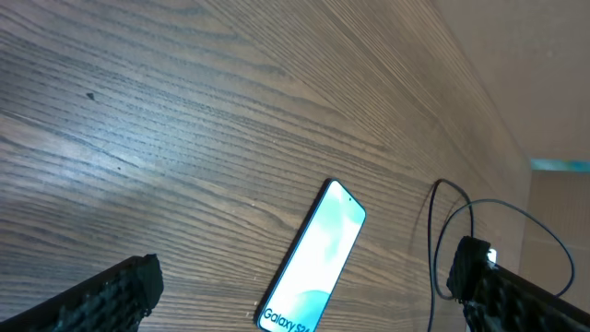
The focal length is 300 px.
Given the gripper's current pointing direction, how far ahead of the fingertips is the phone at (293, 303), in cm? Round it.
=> It's 12 cm.
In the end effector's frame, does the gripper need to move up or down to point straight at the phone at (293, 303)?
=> Shift down.
